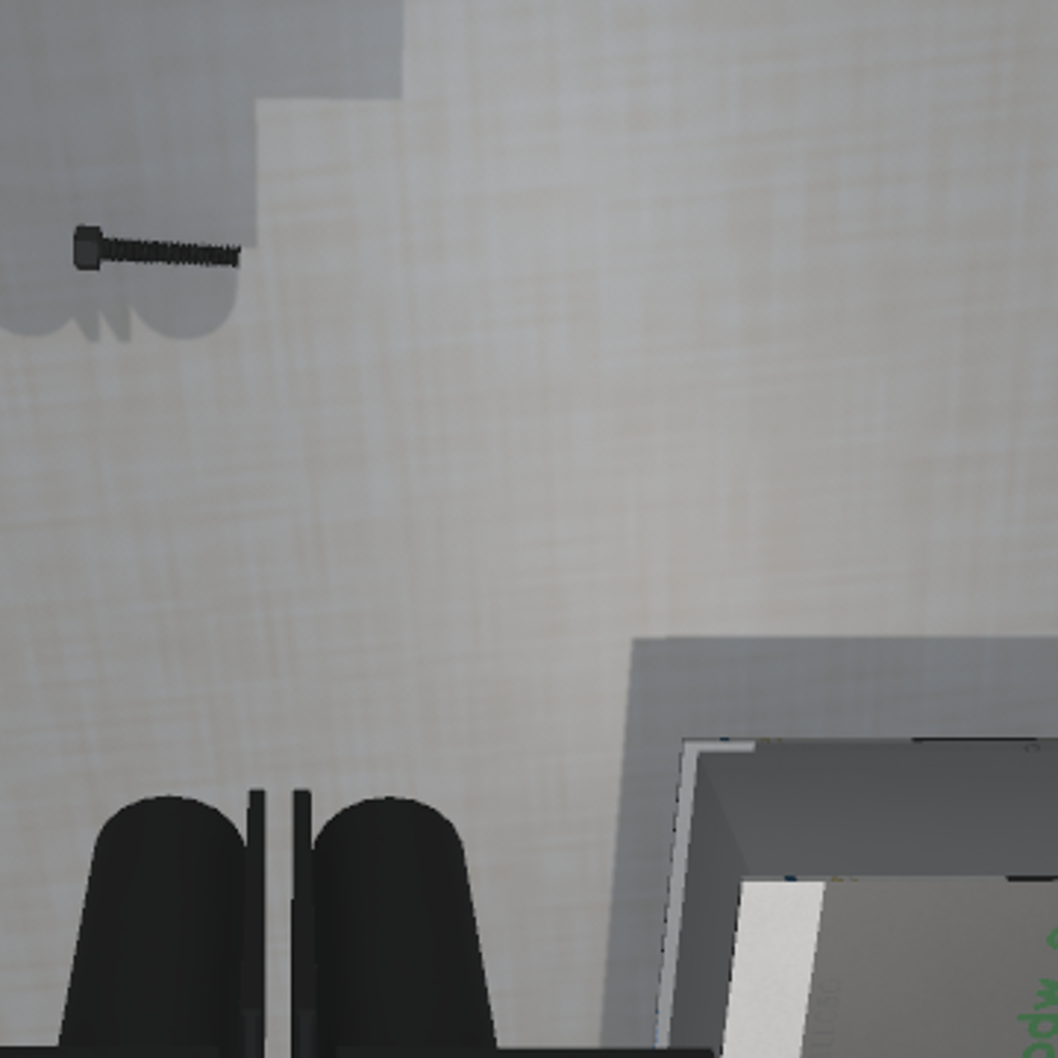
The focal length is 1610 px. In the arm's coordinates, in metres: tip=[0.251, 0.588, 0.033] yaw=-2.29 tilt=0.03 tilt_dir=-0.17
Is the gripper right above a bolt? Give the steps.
Bolt: at (145, 251)
Where the gripper would land: (290, 539)
Gap right in the image ≈ -0.018 m
Gap up in the image ≈ 0.039 m
Image right, in the arm's axes = (cos(yaw), sin(yaw)) = (cos(-2.29), sin(-2.29)) = (-0.659, -0.752)
Image up, in the arm's axes = (-sin(yaw), cos(yaw)) = (0.752, -0.659)
Move = gap right × image right + gap up × image up = -0.018 × (-0.659, -0.752) + 0.039 × (0.752, -0.659) = (0.041, -0.012) m
New position = tip + move = (0.251, 0.588) + (0.041, -0.012) = (0.292, 0.576) m
Distance to move = √(0.041² + (-0.012)²) = 0.043 m
Lined up (within 0.02 m)? 0.043 ≥ 0.02, so no
